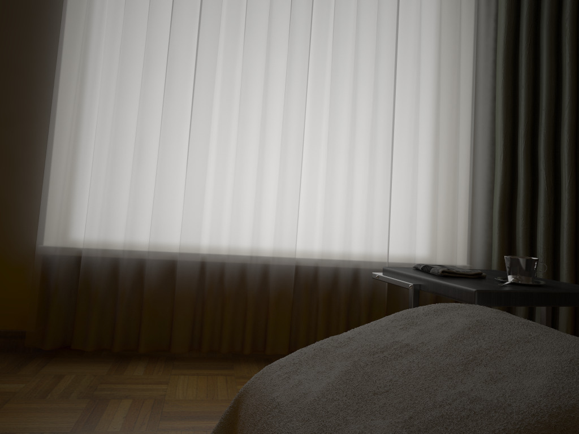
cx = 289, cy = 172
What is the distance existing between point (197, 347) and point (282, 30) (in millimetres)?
1565

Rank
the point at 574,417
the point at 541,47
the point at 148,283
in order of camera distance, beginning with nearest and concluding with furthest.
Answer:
the point at 574,417, the point at 148,283, the point at 541,47

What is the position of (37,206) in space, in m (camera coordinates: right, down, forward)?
(-1.16, 0.16, 2.29)

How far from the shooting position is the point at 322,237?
7.86 ft

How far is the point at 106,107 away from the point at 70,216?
51 cm

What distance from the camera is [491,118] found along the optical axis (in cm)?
259

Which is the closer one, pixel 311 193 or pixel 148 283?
pixel 148 283

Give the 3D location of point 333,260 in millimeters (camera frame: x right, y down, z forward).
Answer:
(212, 426, 2411)

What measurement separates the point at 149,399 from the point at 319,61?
64.8 inches

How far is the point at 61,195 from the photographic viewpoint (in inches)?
87.2

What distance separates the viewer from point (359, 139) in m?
2.48

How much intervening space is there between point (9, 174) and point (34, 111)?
1.03 feet

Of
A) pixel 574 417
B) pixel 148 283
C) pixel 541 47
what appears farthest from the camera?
pixel 541 47

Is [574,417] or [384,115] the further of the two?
[384,115]

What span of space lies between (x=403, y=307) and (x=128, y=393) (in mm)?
1313

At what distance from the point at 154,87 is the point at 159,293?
0.95 metres

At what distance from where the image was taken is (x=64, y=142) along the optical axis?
225 cm

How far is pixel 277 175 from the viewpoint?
2.40 metres

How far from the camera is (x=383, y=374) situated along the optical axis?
0.83 m

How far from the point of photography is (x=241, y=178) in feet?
7.70

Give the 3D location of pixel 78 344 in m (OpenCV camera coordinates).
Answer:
(-0.92, 0.76, 2.19)

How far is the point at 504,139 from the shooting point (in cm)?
246

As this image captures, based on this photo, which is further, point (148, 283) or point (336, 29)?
point (336, 29)
